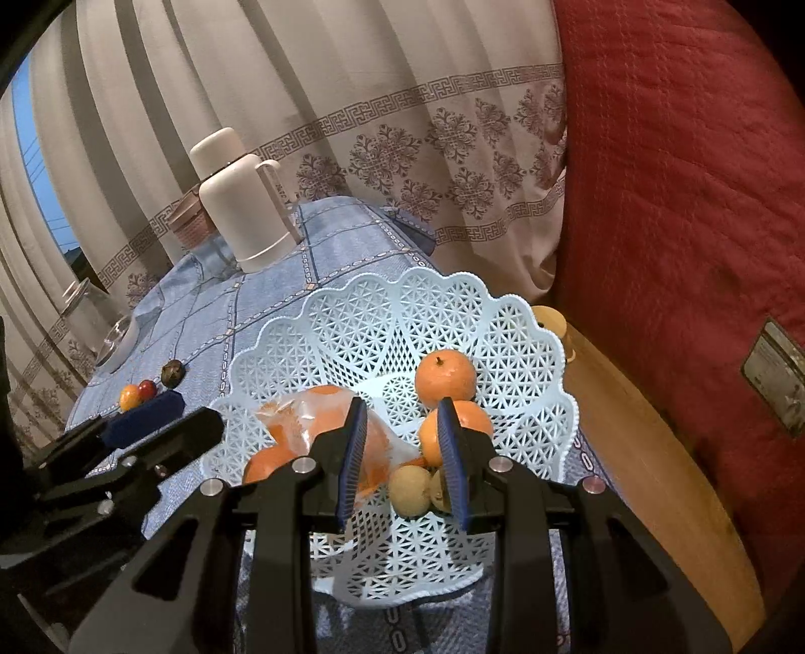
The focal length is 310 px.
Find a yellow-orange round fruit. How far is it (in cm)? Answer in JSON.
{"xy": [446, 373], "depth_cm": 17.9}
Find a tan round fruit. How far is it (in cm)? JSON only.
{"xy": [409, 482], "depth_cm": 14.6}
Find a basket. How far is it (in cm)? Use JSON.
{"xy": [365, 334], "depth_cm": 24.2}
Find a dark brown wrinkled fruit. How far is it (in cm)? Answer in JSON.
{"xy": [174, 369], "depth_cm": 32.0}
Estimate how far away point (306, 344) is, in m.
0.234
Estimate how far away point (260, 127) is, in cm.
52.0
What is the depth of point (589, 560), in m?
0.043
